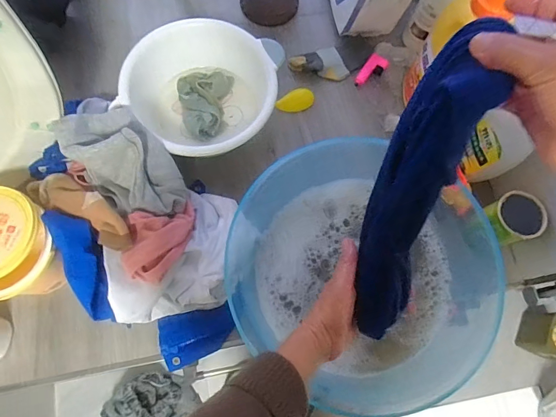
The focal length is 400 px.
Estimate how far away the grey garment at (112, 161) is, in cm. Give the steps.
Endpoints: (76, 112), (166, 214)
Actual span ≈ 19.7 cm
Apparent span = √((166 - 76)² + (214 - 112)²) = 136 px
Distance from the camera = focal length · actual span / apparent span = 400 · 19.7 / 136 = 57.9 cm
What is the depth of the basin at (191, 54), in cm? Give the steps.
Endpoints: (117, 87), (278, 87)
Actual span ≈ 27.6 cm
Apparent span = 278 - 117 = 161 px
Distance from the camera = focal length · actual span / apparent span = 400 · 27.6 / 161 = 68.6 cm
